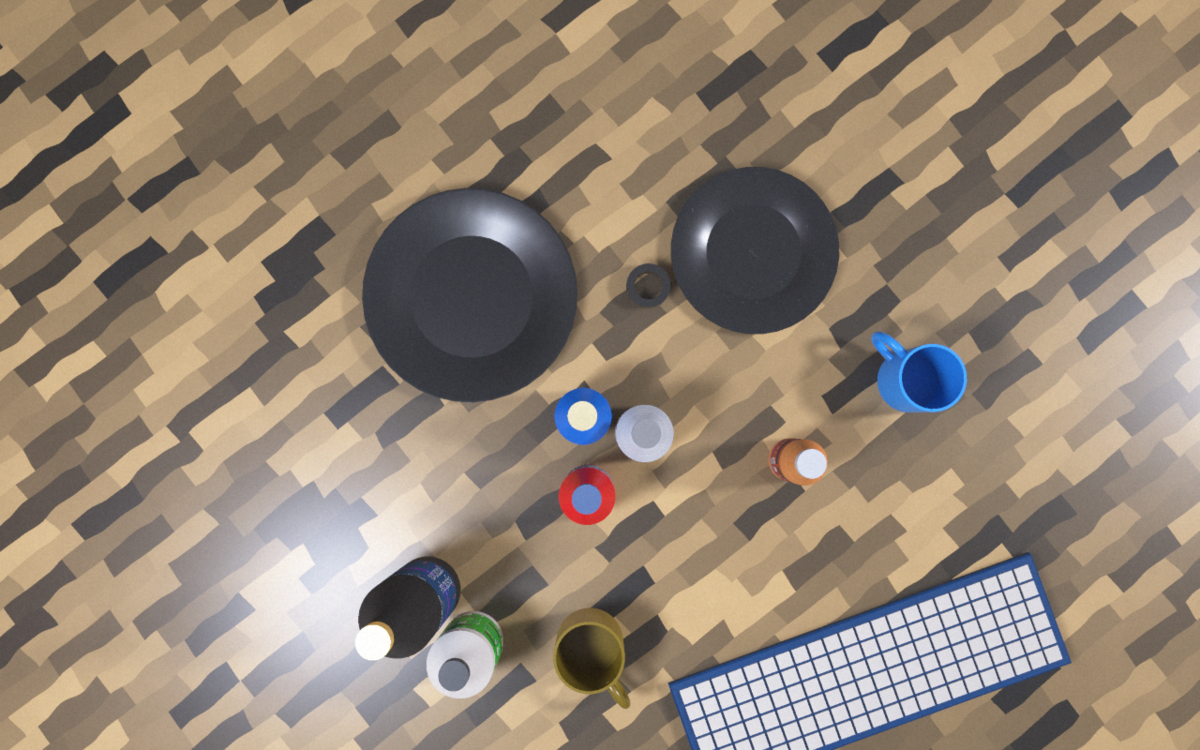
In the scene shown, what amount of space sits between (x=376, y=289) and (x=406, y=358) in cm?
8.6

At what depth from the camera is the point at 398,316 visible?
1.26 meters

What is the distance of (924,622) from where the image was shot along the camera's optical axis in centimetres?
124.0

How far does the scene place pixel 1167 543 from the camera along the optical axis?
1258 mm

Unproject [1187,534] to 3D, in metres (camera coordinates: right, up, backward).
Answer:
(0.668, -0.182, -1.258)

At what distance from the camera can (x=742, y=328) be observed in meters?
1.25

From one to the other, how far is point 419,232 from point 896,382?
556 millimetres

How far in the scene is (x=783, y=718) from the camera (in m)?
1.23

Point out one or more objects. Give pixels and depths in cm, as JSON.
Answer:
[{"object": "bottle", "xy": [465, 654], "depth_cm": 111.0}, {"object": "keyboard", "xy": [878, 666], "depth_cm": 123.5}]

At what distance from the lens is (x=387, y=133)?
1.28m

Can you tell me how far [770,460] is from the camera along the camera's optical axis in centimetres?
125.0

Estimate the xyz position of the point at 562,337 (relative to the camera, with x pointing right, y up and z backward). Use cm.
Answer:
(-4.3, 4.2, -124.8)

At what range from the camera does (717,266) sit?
4.159ft

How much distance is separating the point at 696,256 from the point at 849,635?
460 mm

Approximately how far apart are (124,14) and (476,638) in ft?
2.70
